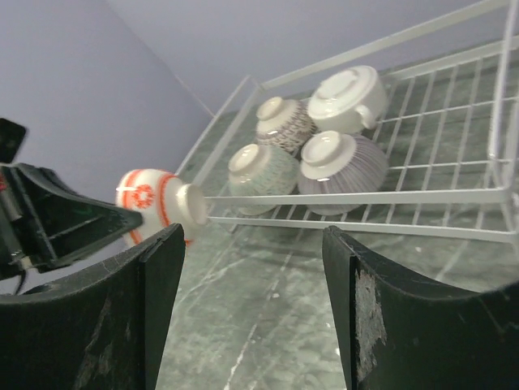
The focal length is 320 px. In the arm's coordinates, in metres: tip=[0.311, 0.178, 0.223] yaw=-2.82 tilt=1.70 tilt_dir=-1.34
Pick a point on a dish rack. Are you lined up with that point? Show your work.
Dish rack: at (449, 146)
Spot straight below the gripper: (409, 372)
Gap right in the image ≈ 0.128 m
Gap up in the image ≈ 0.230 m
Image right, in the arm's axes = (cos(yaw), sin(yaw)) = (cos(-2.82), sin(-2.82)) = (-0.949, -0.316)
Image up, in the arm's axes = (-sin(yaw), cos(yaw)) = (0.316, -0.949)
Move = gap right · image right + gap up · image up = 0.128 · (-0.949, -0.316) + 0.230 · (0.316, -0.949) = (-0.049, -0.259) m
Target = tip + move = (0.311, 0.178) + (-0.049, -0.259) = (0.262, -0.081) m
Distance to move = √((-0.049)² + (-0.259)²) = 0.264 m
Lined up (within 0.02 m)? 0.264 ≥ 0.02, so no
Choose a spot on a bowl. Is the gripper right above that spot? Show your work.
Bowl: at (341, 162)
Spot straight below the gripper: (409, 372)
Gap right in the image ≈ 0.016 m (measured in the arm's xy plane; from this camera angle, the point appears left of the landing spot)
Gap up in the image ≈ 0.181 m
Image right, in the arm's axes = (cos(yaw), sin(yaw)) = (cos(-2.82), sin(-2.82)) = (-0.949, -0.316)
Image up, in the arm's axes = (-sin(yaw), cos(yaw)) = (0.316, -0.949)
Move = gap right · image right + gap up · image up = 0.016 · (-0.949, -0.316) + 0.181 · (0.316, -0.949) = (0.042, -0.177) m
Target = tip + move = (0.311, 0.178) + (0.042, -0.177) = (0.353, 0.001) m
Distance to move = √(0.042² + (-0.177)²) = 0.182 m
Lined up (within 0.02 m)? 0.182 ≥ 0.02, so no
